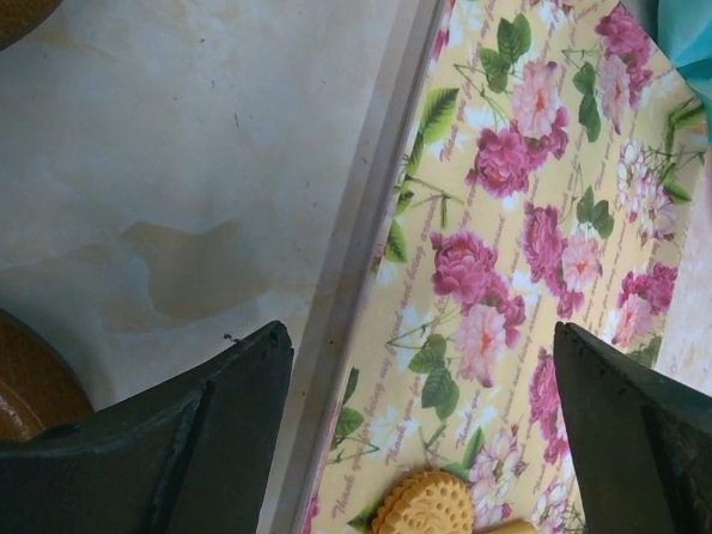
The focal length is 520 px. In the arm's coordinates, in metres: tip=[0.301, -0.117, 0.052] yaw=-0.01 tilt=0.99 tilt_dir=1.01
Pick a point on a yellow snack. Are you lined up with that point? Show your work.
Yellow snack: at (425, 528)
Going straight down, the gripper lands at: (351, 317)
Gap right in the image ≈ 0.028 m
Gap up in the image ≈ -0.084 m
Image right, in the arm's axes = (cos(yaw), sin(yaw)) = (cos(-0.01), sin(-0.01)) = (1.000, -0.010)
Image up, in the arm's axes = (-sin(yaw), cos(yaw)) = (0.010, 1.000)
Move = gap right × image right + gap up × image up = 0.028 × (1.000, -0.010) + (-0.084) × (0.010, 1.000) = (0.027, -0.084) m
Goal = tip + move = (0.301, -0.117) + (0.027, -0.084) = (0.328, -0.201) m
Length of the move = √(0.027² + (-0.084)²) = 0.088 m
Lined up (within 0.02 m)? 0.088 ≥ 0.02, so no
